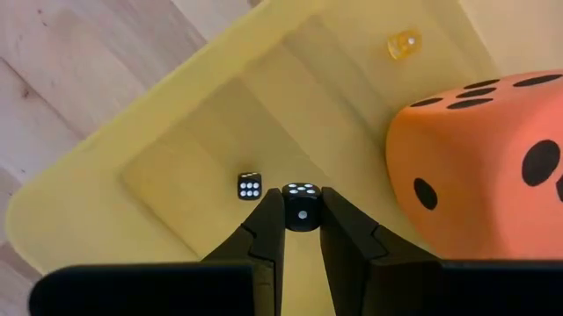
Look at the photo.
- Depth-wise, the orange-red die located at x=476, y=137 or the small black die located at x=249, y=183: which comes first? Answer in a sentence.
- Weighing the orange-red die located at x=476, y=137 against the small black die located at x=249, y=183 for camera distance, the nearer is the orange-red die.
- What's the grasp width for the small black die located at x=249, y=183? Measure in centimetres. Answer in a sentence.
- The small black die located at x=249, y=183 has a width of 1.4 cm.
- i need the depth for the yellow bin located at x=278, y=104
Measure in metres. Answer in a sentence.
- From the lens, the yellow bin located at x=278, y=104 is about 0.173 m away.
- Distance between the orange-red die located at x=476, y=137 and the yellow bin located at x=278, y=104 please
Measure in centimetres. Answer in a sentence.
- The actual distance between the orange-red die located at x=476, y=137 and the yellow bin located at x=278, y=104 is close to 10.2 cm.
